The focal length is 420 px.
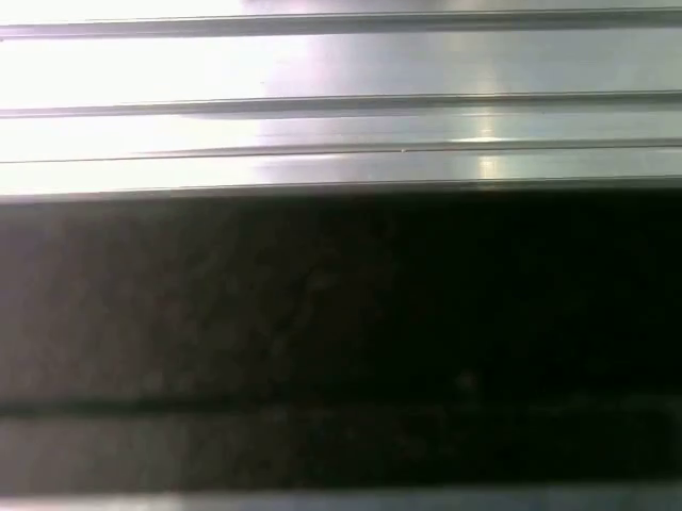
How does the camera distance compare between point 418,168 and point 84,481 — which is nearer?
point 84,481

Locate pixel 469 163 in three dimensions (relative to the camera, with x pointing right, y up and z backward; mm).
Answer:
(61, 45, -197)

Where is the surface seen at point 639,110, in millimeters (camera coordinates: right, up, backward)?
(141, 70, -195)

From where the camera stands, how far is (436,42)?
193mm

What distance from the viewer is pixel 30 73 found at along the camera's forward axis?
7.57 inches

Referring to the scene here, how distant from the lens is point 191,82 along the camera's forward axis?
0.193 m

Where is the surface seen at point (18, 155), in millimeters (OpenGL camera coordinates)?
(-150, 49, -196)

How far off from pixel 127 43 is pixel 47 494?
0.631 ft

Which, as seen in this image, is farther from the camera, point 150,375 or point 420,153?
point 420,153

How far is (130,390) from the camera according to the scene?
158mm

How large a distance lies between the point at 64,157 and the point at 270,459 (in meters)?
0.165

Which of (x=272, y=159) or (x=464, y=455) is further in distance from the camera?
(x=272, y=159)

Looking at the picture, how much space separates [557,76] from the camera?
7.62 inches

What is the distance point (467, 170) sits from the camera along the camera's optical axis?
0.197 meters

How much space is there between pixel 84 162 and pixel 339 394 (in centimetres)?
15.9

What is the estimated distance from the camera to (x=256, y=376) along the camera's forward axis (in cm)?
15.9

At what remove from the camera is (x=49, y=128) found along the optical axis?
7.66 inches

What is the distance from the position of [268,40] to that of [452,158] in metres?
0.101

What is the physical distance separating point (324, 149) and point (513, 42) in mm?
100

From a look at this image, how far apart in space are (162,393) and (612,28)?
25.1 cm

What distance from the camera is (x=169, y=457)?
0.157 metres
